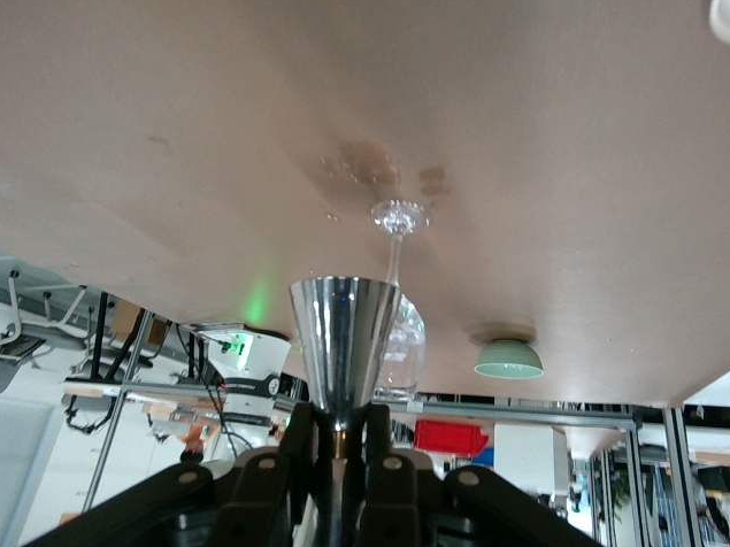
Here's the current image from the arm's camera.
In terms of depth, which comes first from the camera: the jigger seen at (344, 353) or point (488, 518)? Point (488, 518)
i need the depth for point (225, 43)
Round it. About 31 cm
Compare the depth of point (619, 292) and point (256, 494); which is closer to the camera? Point (256, 494)
